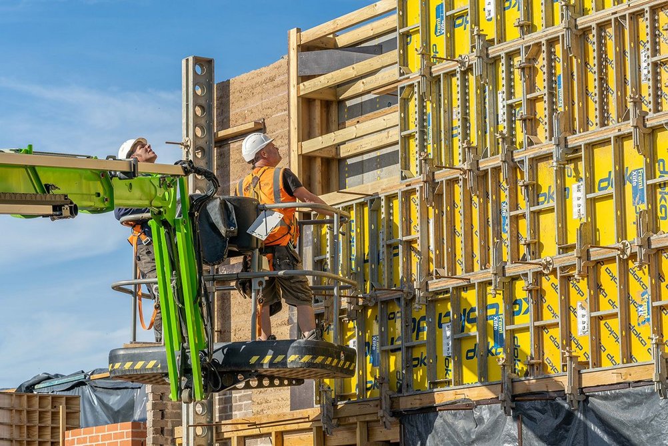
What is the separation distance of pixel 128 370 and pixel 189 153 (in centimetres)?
530

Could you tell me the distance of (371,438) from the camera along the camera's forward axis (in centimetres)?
1617

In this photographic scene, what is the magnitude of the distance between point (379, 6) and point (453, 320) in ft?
15.1

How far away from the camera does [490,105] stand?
15266 mm

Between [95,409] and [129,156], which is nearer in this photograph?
[129,156]

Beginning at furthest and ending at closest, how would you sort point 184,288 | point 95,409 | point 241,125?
point 95,409 > point 241,125 > point 184,288

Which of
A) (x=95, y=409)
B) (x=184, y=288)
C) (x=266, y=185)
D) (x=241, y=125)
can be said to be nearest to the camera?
(x=184, y=288)

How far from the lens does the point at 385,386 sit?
16.0 m

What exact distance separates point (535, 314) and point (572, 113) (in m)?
2.40

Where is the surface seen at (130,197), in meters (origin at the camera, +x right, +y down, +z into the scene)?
(-2.13, -0.27, 12.69)

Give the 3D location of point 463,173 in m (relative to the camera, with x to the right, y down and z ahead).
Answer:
(1.63, -0.62, 15.31)

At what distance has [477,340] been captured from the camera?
1505 centimetres

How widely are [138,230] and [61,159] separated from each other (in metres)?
3.13

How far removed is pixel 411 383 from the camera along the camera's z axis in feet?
51.8

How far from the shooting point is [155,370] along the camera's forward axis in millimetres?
13711

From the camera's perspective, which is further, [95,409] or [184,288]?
[95,409]

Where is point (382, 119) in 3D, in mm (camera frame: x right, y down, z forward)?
(668, -1433, 16797)

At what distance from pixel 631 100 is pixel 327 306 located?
17.3 ft

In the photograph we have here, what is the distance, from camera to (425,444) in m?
15.5

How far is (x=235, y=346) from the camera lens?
1355cm

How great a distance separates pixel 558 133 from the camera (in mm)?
14133

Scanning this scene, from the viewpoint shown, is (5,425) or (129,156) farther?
(5,425)

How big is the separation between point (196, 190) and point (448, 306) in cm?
475
